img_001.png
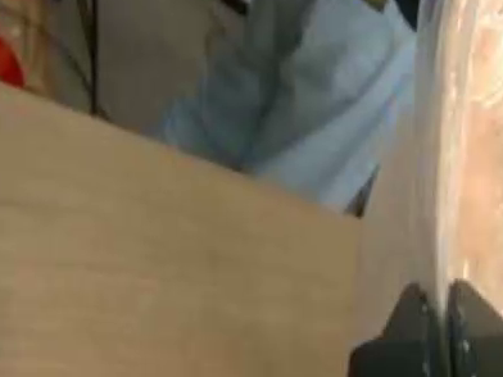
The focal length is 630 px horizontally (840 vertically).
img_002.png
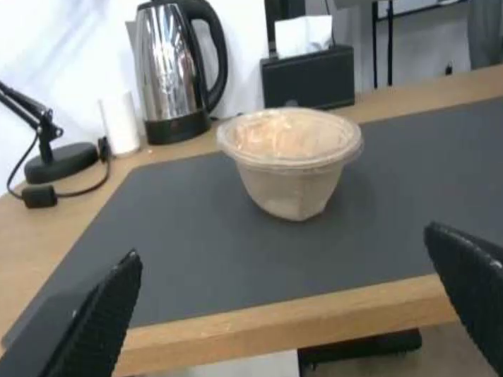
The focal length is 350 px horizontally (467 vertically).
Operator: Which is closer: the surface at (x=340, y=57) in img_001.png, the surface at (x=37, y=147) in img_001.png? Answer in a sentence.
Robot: That would be the surface at (x=37, y=147) in img_001.png.
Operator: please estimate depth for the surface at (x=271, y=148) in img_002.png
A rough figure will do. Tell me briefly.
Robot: Roughly 18 inches.
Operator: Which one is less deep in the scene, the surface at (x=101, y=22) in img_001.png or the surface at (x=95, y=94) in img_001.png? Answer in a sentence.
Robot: The surface at (x=95, y=94) in img_001.png is closer to the camera.
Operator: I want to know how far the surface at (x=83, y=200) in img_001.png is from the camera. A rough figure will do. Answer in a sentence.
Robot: It's 22 inches away.
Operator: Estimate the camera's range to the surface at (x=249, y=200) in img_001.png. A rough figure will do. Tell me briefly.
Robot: Looks like 28 inches.
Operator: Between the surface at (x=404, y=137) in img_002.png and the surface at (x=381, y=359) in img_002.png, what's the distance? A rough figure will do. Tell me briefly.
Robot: Approximately 32 inches.
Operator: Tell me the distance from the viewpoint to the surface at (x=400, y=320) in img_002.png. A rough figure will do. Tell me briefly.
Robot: Roughly 10 inches from the viewpoint.
